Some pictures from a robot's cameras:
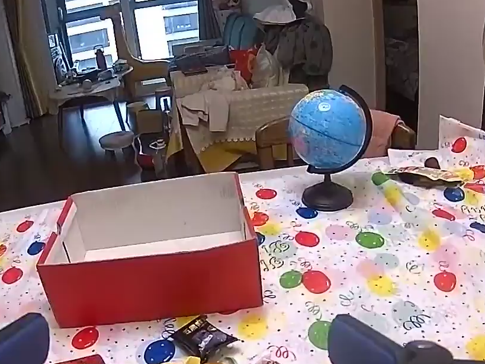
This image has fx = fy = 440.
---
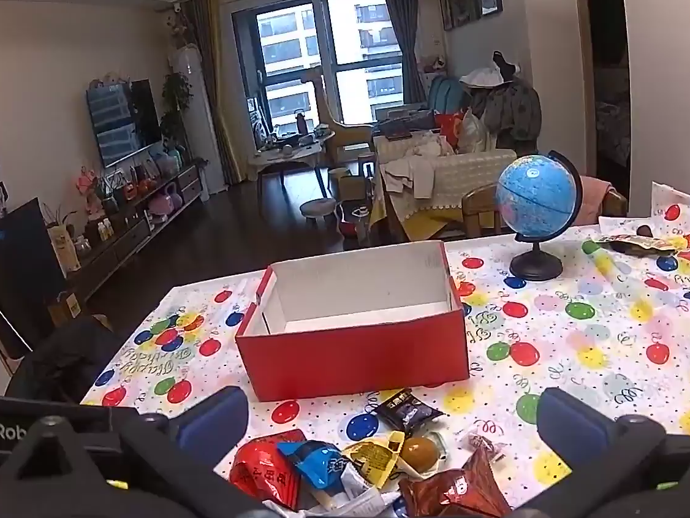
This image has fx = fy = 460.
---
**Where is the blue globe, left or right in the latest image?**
right

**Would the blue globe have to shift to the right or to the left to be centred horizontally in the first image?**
left

